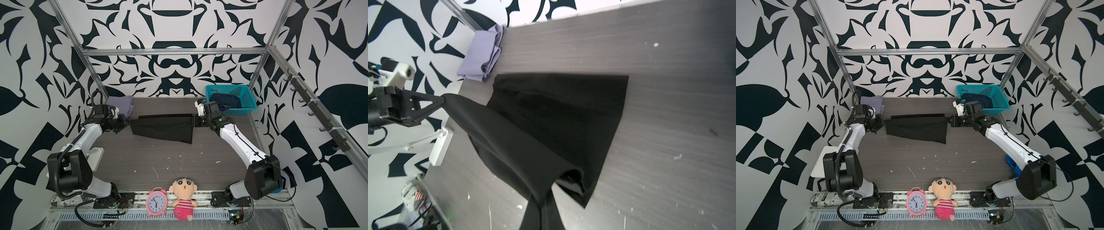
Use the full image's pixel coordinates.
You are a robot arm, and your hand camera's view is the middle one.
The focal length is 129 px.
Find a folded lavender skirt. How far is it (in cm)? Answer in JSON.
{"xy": [481, 57], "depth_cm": 55.0}
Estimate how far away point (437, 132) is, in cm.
54.6
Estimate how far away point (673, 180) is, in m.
0.21
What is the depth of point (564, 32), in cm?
41.1
